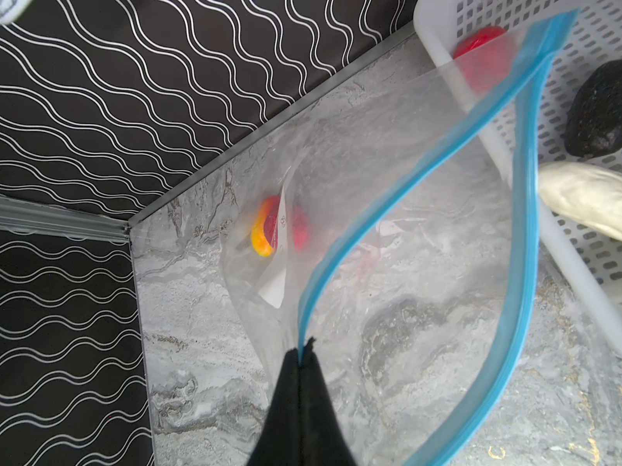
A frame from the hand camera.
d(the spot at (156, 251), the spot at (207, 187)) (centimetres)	15.5
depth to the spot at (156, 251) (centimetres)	49.5
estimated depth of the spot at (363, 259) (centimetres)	34.7
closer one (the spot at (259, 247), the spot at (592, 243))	spot at (592, 243)
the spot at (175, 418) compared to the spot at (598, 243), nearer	spot at (598, 243)
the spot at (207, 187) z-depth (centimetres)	46.9
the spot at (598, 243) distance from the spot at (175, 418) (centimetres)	58.1
